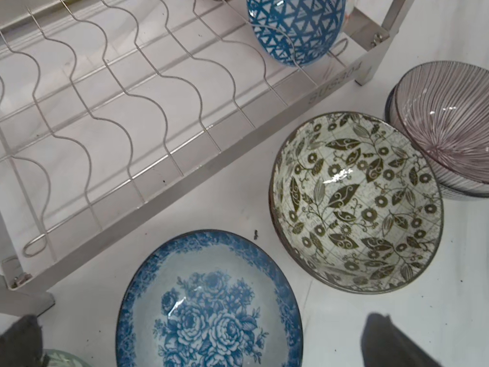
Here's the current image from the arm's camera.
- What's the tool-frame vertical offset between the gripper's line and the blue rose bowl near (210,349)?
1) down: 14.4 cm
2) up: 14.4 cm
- 1
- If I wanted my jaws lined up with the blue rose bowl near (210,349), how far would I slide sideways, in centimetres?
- right: 0.7 cm
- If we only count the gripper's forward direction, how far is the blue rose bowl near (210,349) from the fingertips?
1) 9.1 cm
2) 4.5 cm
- 1
